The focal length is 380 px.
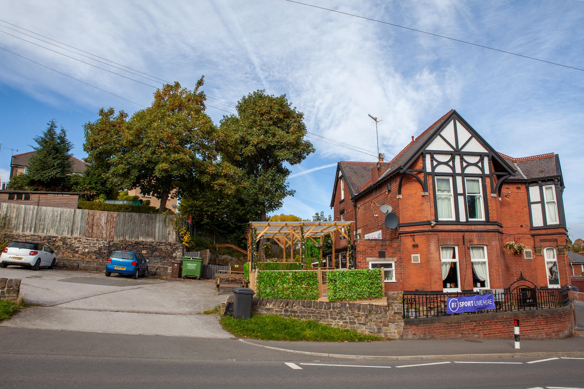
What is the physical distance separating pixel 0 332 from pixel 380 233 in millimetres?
16454

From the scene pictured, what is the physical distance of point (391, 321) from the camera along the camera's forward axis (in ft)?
40.5

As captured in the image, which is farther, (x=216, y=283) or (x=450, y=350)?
(x=216, y=283)

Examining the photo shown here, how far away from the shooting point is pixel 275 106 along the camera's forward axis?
105 feet

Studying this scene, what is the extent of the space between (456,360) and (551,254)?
13.6m

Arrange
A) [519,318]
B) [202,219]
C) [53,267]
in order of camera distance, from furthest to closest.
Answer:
1. [202,219]
2. [53,267]
3. [519,318]

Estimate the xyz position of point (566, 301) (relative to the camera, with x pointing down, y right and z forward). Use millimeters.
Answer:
(4764, 12260, 16969)

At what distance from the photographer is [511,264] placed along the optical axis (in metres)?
19.4

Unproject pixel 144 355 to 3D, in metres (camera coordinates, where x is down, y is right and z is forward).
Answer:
(3.36, -3.08, 7.94)

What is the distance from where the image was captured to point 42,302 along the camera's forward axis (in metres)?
12.0

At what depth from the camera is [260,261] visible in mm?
24453

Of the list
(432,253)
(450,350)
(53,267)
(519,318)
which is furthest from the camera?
(53,267)

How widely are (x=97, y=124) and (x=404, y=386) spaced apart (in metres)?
24.3

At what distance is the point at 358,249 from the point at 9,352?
13.8 meters

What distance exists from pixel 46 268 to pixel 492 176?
78.5ft

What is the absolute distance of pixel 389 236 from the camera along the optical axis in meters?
19.6

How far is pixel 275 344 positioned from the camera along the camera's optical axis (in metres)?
10.6

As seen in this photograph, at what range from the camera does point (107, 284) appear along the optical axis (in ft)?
55.7

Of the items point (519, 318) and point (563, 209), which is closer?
point (519, 318)

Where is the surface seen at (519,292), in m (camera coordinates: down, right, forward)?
(4.73, 10.97, 18.33)

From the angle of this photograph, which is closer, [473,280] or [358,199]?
[473,280]

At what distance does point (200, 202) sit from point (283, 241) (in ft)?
29.5

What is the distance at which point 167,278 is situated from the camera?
858 inches
